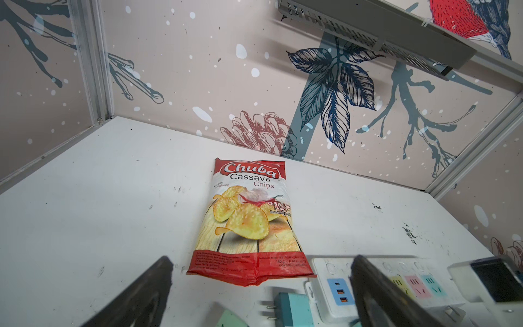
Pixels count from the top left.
Input: Which image direction, right or left, takes a centred tool away from the power strip?
Output: left
Input: Which way, left or right, should you tell someone standing in front of the camera and facing it to turn so the power strip is straight ahead?
Output: left
